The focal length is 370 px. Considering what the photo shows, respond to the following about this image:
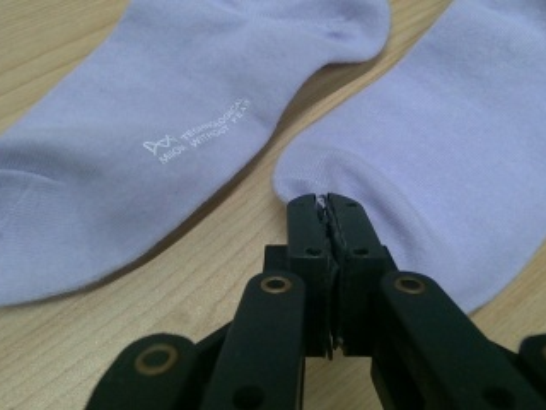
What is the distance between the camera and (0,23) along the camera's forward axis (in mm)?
163

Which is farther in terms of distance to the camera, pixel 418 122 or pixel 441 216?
pixel 418 122

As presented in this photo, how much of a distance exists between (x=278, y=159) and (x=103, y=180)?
0.058 m

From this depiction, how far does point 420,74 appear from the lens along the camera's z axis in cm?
14.4

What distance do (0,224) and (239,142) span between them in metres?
0.083

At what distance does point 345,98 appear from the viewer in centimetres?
14.7

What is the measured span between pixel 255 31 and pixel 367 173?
81 millimetres

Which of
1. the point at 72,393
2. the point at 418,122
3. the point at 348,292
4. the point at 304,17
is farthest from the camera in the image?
the point at 304,17

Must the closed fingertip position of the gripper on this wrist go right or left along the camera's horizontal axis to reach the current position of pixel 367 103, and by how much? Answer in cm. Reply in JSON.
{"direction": "right", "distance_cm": 2.2}

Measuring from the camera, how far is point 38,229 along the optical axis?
4.79 inches

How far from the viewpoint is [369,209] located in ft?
0.367

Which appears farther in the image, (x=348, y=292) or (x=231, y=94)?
(x=231, y=94)

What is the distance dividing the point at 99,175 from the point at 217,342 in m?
0.079

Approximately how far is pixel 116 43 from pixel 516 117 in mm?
156

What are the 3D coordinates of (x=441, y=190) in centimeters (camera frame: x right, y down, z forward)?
(5.3, -0.5, 11.6)

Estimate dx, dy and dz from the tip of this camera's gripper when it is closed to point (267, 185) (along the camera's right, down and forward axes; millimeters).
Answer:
(-15, -15, 19)

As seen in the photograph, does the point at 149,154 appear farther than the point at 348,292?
Yes

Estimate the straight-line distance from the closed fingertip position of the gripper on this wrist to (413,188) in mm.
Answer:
34

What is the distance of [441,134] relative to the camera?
12.9 centimetres

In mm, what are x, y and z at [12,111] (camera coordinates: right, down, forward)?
(-101, -36, 146)

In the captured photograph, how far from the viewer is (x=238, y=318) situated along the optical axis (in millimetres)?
62

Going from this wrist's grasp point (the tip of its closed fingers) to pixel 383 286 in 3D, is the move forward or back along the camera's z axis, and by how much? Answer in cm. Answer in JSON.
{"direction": "back", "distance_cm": 4.3}

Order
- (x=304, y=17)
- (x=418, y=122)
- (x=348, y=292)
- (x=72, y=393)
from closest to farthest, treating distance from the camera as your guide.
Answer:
1. (x=348, y=292)
2. (x=72, y=393)
3. (x=418, y=122)
4. (x=304, y=17)

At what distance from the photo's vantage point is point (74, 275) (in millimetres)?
117

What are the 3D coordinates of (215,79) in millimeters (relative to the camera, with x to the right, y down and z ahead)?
(-22, -49, 145)

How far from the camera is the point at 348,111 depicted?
133mm

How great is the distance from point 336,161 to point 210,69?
0.067 metres
